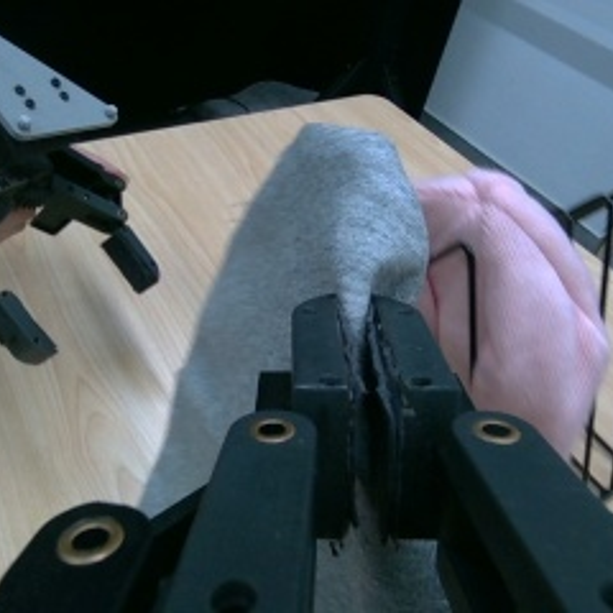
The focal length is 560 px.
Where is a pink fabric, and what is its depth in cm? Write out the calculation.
Position in the image: (535, 379)
Opposite edges: (444, 177), (581, 434)
Size in the image = √((581 − 444)² + (434 − 177)²) = 291 px
True size ≈ 12.3 cm
Depth = focal length × true size / size in the image = 560 × 12.3 / 291 = 23.7 cm
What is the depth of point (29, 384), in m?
0.35
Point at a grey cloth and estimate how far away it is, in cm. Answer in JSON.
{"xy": [330, 236], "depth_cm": 12.4}
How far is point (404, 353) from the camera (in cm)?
8.6
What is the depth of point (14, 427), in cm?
33.1
